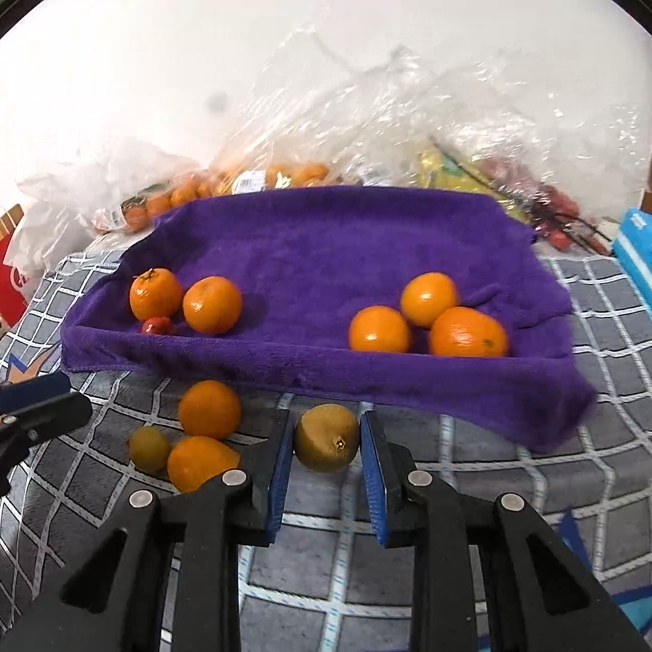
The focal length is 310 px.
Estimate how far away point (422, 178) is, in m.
0.280
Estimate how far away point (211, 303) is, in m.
0.185
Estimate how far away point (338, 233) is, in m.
0.271
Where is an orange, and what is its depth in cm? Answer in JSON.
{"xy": [461, 331], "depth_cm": 14.1}
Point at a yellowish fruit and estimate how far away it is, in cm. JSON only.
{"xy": [327, 431], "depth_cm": 10.6}
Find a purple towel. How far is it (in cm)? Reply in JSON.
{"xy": [314, 257], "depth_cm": 24.9}
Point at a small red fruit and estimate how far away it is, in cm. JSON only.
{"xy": [158, 324], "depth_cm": 18.6}
